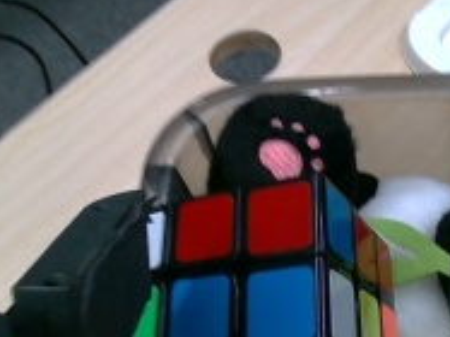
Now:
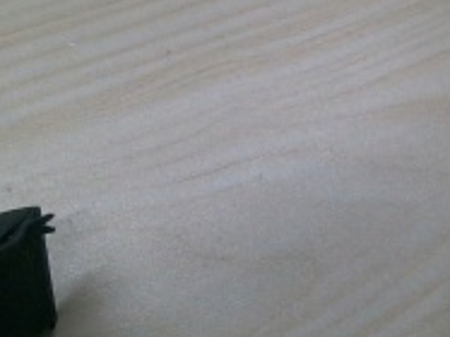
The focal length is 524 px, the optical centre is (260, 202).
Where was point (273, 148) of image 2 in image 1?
out of view
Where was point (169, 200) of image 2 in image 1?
out of view
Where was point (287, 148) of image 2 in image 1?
out of view
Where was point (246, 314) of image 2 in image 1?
out of view
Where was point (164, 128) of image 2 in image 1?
out of view
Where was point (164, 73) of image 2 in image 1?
out of view
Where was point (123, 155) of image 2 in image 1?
out of view
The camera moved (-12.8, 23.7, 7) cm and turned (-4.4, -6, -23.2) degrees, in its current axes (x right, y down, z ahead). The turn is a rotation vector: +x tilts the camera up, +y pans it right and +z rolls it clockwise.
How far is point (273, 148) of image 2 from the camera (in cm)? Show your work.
In image 1: out of view, so can't triangulate
Estimated depth ≈ 11.2 cm
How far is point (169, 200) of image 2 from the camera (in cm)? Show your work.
In image 1: out of view, so can't triangulate
Estimated depth ≈ 10.7 cm
